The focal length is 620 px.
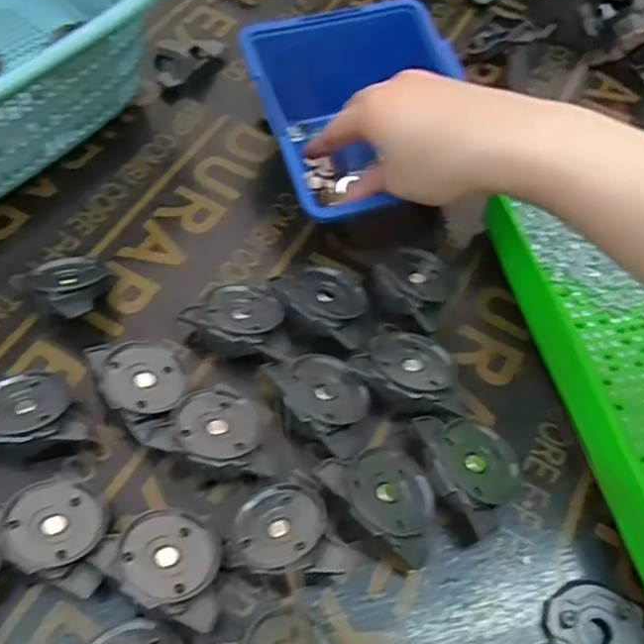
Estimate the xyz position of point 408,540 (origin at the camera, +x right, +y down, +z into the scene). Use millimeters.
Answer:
(38, 97, 274)

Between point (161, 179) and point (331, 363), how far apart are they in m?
0.18

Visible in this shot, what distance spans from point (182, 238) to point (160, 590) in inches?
8.19

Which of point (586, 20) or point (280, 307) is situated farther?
point (586, 20)

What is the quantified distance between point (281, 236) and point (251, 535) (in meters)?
0.19

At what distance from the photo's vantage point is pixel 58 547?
25.5 cm

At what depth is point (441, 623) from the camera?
27.4cm

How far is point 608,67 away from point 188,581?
1.539 feet

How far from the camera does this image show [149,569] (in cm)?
25.3

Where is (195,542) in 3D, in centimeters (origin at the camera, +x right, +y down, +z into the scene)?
(-5.6, 9.7, 26.7)

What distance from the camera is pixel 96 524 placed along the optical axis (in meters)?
0.27

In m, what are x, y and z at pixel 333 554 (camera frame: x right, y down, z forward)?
(0.005, 0.099, 0.263)

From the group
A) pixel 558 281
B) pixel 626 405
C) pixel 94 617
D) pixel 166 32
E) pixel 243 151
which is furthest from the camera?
pixel 166 32

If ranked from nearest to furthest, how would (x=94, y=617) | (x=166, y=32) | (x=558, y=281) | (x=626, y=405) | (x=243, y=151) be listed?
1. (x=94, y=617)
2. (x=626, y=405)
3. (x=558, y=281)
4. (x=243, y=151)
5. (x=166, y=32)

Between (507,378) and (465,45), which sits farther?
(465,45)

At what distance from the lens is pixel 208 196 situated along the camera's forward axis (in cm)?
39.1

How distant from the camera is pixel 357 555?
11.19 inches

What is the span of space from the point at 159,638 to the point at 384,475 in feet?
0.39

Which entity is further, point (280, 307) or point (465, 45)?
point (465, 45)

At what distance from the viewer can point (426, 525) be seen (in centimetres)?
28.2

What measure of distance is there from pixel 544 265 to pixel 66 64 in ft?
0.94

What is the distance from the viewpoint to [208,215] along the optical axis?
0.39m

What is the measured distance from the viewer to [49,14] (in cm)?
46.7
